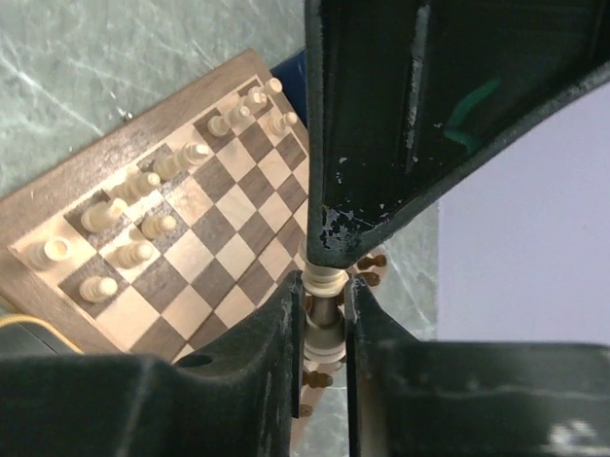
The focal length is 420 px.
What left-right shift would put the TCP in line with the square wooden chessboard located at (234, 201)? No need to be exact. Answer: Left: 3 inches
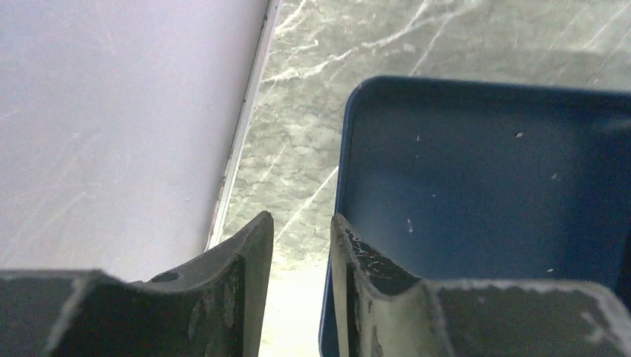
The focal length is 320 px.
What left-right shift would put the TCP in line with the navy rectangular tray located at (485, 178)? No need to be exact. Answer: Right: 5 inches
